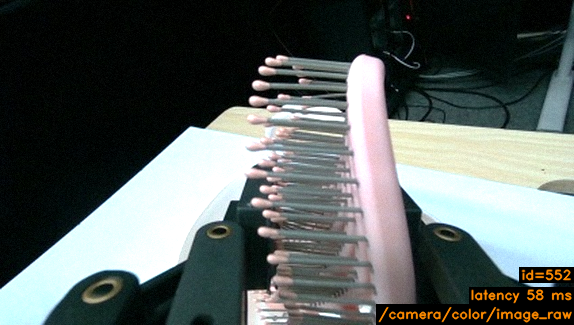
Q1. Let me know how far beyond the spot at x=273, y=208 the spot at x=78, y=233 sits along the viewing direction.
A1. Approx. 0.361 m.

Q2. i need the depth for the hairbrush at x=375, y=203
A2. Approx. 0.062 m.

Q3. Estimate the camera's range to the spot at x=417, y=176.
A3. Approx. 0.283 m.

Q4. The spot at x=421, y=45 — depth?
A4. Approx. 1.398 m.

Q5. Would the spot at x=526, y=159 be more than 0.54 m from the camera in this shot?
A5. No.

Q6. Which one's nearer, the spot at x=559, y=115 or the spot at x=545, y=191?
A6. The spot at x=545, y=191.

